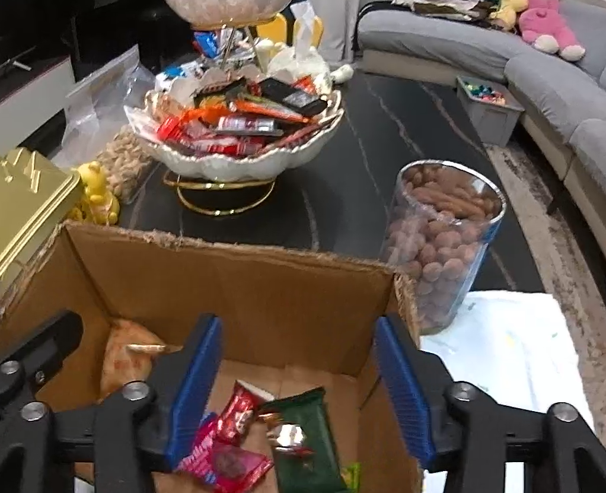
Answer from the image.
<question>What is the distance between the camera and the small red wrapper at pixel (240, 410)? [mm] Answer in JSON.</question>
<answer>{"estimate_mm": 264}</answer>
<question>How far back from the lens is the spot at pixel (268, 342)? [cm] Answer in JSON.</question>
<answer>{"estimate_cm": 27.8}</answer>
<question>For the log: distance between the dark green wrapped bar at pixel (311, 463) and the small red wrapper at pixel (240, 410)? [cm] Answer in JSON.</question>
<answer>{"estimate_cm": 6.9}</answer>
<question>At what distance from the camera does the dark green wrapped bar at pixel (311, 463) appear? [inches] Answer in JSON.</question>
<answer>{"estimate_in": 9.1}</answer>
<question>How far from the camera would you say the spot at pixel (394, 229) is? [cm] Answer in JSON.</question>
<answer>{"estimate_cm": 31.3}</answer>
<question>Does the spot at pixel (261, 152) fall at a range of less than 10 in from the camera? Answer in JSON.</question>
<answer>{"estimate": false}</answer>
